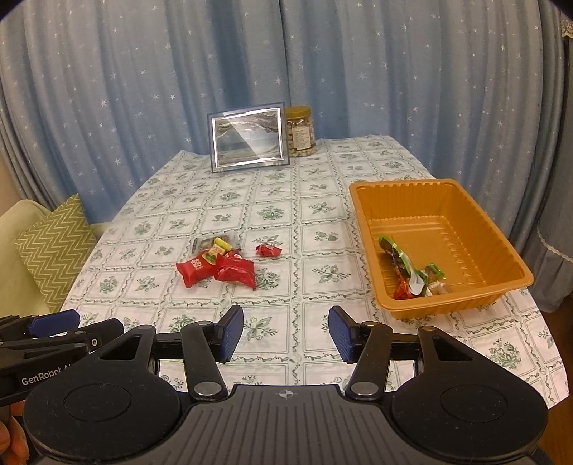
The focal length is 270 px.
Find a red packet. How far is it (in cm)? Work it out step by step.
Position in the image: (197, 268)
Edge pixels: (182, 276), (209, 262)
Span in the image = √((209 − 182)² + (276 − 262)²) = 30 px
Actual span ≈ 4.7 cm
Distance = focal length × actual span ÷ span in the image = 270 × 4.7 ÷ 30 = 42.3 cm
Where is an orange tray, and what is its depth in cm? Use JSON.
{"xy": [432, 218], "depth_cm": 43.9}
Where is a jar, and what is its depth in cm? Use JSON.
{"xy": [299, 120], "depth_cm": 68.5}
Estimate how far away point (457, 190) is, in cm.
39.8
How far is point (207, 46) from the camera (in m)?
0.67
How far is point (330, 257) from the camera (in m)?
0.40
